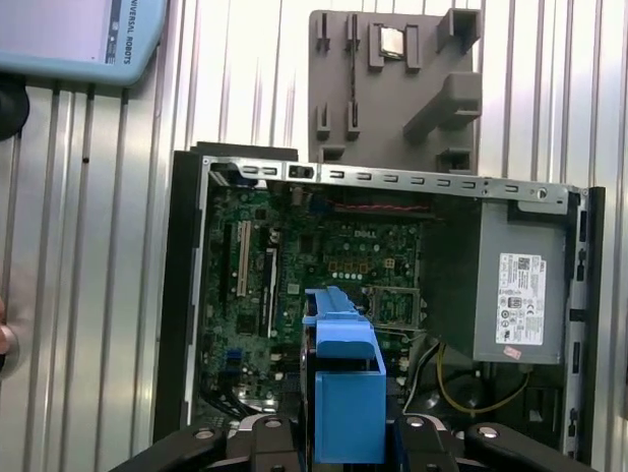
depth to point [91, 238]	18.7 in.
point [28, 399] → point [91, 238] length	7.9 in.
point [581, 106] depth from viewpoint	20.9 in.
measured depth of point [191, 458]	3.8 in.
sensor-to-point [439, 164] distance	19.5 in.
point [564, 292] distance from lens	13.7 in.
distance point [581, 106] to point [41, 368]	29.6 in.
